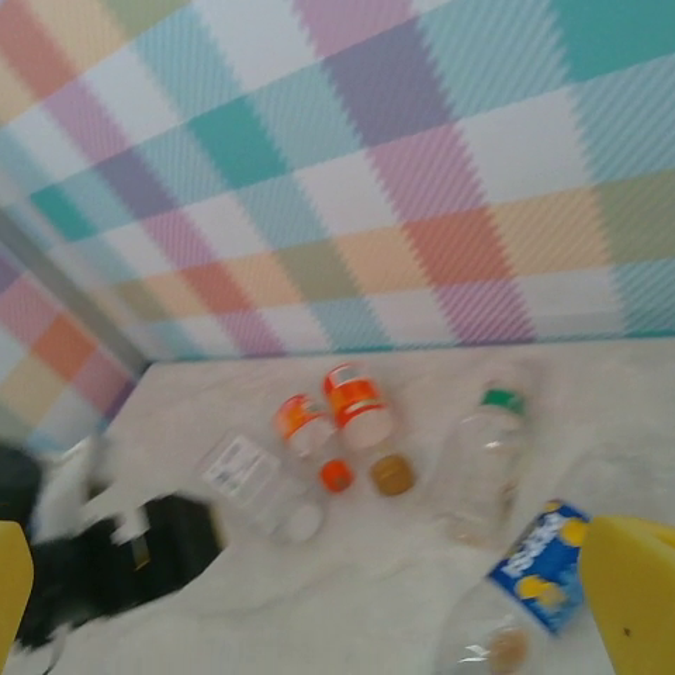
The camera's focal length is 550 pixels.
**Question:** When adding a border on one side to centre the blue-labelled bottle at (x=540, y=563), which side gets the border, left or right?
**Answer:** right

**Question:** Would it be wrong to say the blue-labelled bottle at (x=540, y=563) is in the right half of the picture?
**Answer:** no

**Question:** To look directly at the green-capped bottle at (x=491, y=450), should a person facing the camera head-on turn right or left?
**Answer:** left

